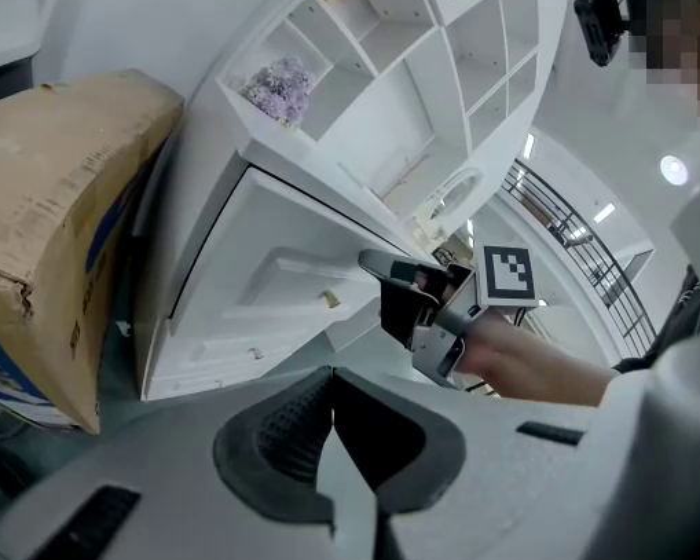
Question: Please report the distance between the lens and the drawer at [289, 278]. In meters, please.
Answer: 0.242 m

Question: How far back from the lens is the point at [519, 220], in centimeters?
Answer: 345.7 cm

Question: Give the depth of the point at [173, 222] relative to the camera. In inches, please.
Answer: 7.3 in

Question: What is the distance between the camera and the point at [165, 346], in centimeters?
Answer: 22.4 cm

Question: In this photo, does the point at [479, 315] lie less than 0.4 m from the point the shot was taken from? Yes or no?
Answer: Yes

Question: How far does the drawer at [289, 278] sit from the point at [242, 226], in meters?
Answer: 0.103 m

